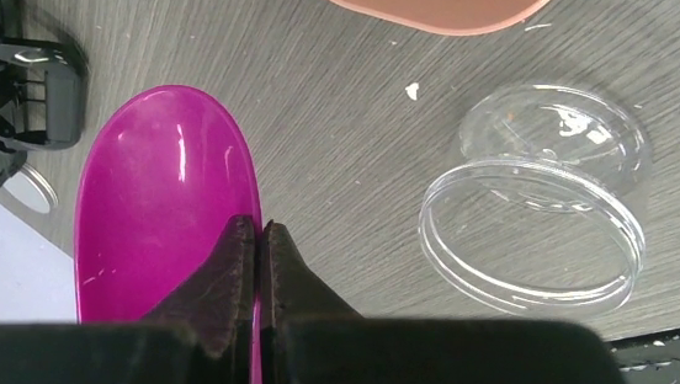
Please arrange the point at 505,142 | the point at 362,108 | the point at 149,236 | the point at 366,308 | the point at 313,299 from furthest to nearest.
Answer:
the point at 366,308
the point at 362,108
the point at 505,142
the point at 149,236
the point at 313,299

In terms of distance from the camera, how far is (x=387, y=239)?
0.360 meters

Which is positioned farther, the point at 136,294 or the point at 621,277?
the point at 621,277

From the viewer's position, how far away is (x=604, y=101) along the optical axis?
0.757ft

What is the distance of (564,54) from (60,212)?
1.839ft

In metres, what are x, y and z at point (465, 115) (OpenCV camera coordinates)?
(0.059, -0.037, 0.263)

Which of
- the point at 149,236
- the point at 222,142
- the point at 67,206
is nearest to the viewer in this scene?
the point at 222,142

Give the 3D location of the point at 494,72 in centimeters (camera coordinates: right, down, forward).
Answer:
(6.7, -5.3, 24.1)

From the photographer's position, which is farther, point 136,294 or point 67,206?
point 67,206

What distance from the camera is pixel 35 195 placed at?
0.560 metres

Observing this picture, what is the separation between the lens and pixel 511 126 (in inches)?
10.09

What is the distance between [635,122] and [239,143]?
0.577 ft

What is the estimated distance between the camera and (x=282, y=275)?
0.336 ft

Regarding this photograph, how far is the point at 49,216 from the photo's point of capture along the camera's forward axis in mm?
616

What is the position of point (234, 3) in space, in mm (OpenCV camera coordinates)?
(-55, -98, 269)

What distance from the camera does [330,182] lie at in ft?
1.123

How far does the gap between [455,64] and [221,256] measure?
169 mm

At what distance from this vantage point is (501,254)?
325 millimetres

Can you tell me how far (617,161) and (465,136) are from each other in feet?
0.215

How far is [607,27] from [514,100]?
1.88 inches

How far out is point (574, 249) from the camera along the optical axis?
297mm

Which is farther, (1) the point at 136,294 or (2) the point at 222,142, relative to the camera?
(1) the point at 136,294

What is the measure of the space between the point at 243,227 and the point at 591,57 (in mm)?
161
